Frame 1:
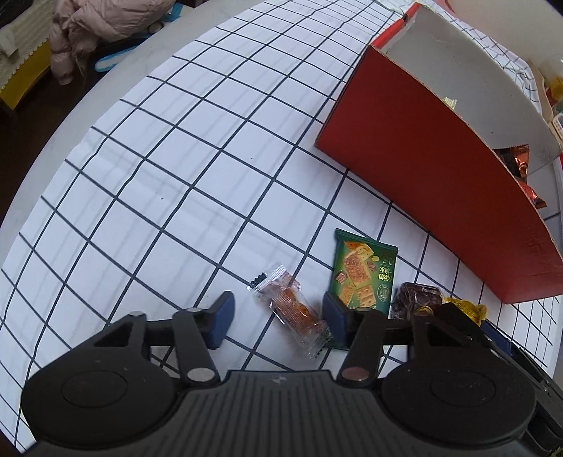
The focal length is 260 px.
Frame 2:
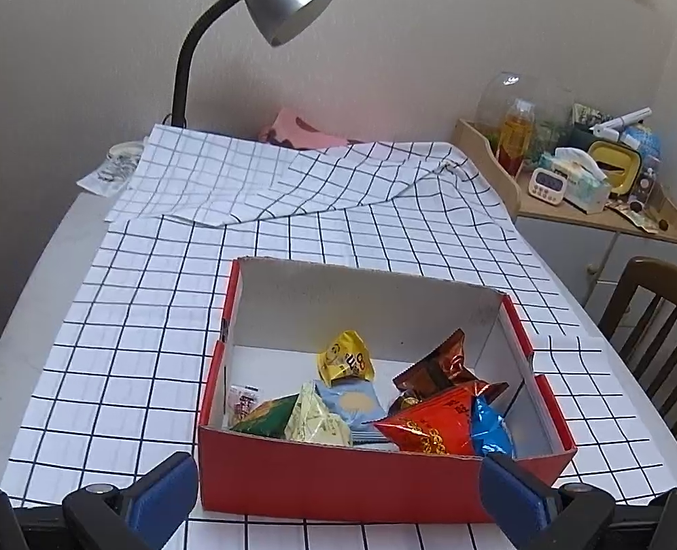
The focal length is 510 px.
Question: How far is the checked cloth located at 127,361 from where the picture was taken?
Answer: Roughly 48.1 cm.

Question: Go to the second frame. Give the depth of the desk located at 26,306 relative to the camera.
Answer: 52.0 cm.

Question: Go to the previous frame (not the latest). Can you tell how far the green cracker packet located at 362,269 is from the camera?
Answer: 17.5 cm.

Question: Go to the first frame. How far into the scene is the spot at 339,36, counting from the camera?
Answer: Roughly 27.4 cm from the viewpoint.

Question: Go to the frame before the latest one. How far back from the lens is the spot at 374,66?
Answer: 11.7 cm or so.

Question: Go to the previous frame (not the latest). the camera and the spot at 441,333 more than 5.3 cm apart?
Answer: yes

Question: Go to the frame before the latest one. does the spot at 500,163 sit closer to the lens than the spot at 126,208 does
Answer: yes

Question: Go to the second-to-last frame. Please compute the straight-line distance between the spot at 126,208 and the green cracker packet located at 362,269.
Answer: 17.4 cm

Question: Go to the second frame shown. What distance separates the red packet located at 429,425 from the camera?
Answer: That's 38.2 cm.

